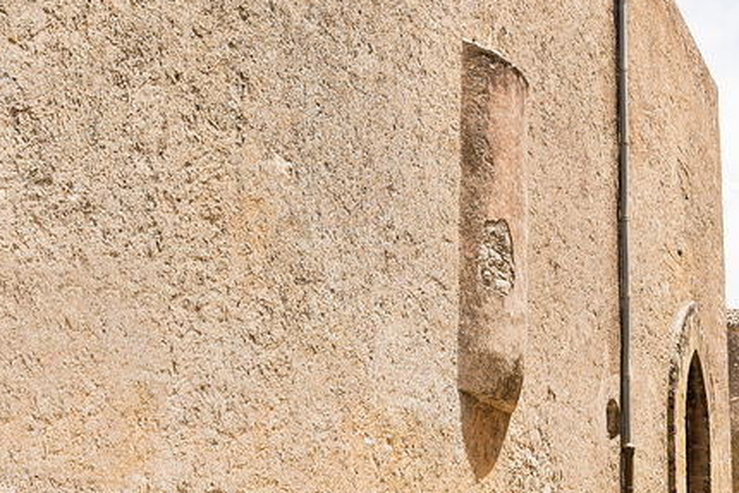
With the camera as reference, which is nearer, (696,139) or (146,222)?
(146,222)

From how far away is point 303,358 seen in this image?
5.63 metres

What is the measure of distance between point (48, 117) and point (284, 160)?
1.39 m

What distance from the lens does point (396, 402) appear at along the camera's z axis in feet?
21.3

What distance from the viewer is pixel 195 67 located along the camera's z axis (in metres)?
5.06

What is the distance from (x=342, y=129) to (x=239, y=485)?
186cm

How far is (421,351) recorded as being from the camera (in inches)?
268

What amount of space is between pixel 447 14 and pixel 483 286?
5.20 feet

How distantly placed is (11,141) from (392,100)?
277 centimetres

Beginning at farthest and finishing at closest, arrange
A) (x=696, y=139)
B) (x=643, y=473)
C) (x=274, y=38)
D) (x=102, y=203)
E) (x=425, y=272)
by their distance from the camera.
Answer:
(x=696, y=139), (x=643, y=473), (x=425, y=272), (x=274, y=38), (x=102, y=203)

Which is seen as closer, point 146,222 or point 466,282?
point 146,222

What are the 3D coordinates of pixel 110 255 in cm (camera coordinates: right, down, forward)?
(-90, 3, 457)

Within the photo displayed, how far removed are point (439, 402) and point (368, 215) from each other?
125 cm

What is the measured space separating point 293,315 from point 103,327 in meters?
1.22

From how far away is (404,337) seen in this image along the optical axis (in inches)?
261

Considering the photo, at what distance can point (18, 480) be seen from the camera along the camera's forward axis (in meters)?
4.14

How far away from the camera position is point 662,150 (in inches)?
497

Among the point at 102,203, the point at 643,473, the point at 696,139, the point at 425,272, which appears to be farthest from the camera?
the point at 696,139

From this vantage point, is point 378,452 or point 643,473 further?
point 643,473

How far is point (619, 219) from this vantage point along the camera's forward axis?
10881 mm

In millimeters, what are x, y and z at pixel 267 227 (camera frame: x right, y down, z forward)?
(-423, -76, 5413)

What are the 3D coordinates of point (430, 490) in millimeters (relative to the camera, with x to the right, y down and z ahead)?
(329, 1312, 6835)

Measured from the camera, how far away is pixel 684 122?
1380 centimetres
